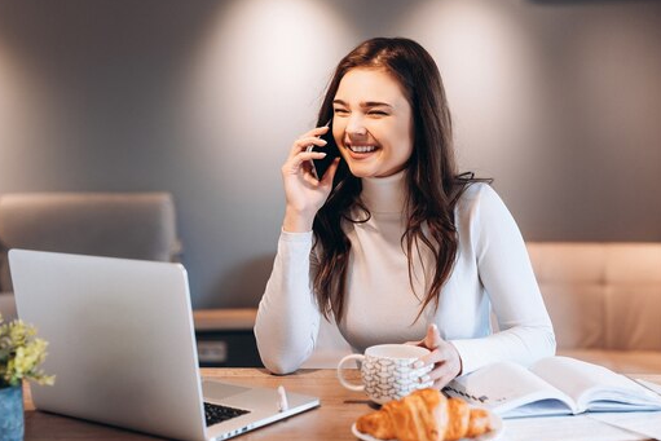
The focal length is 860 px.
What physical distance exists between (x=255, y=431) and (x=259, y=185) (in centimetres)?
260

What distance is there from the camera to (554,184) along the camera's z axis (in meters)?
3.69

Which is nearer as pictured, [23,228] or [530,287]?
[530,287]

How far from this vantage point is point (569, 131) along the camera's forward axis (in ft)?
12.0

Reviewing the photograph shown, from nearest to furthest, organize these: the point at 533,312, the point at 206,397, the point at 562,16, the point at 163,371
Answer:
the point at 163,371, the point at 206,397, the point at 533,312, the point at 562,16

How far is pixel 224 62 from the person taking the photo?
3849mm

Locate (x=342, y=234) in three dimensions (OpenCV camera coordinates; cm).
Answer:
(3, 3, 202)

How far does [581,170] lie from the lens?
12.0 feet

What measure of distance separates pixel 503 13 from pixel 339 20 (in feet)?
2.29

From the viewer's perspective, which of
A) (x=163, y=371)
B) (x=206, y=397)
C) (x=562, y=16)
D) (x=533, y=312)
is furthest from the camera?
(x=562, y=16)

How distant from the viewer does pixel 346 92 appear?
6.33 feet

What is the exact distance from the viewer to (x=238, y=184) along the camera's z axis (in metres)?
3.88

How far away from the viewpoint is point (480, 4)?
3.65 meters

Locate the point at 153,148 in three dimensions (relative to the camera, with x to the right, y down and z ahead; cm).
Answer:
(-80, -33, 391)

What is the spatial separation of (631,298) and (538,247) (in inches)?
16.4

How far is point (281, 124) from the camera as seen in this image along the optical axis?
3829mm

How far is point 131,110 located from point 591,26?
2032 mm

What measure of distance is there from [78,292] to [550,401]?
776 mm

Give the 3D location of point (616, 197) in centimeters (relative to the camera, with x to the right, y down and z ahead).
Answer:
(120, -10, 364)

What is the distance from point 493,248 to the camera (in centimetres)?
188

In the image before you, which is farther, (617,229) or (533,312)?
(617,229)

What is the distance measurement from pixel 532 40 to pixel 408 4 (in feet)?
1.79

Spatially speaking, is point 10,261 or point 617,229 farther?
point 617,229
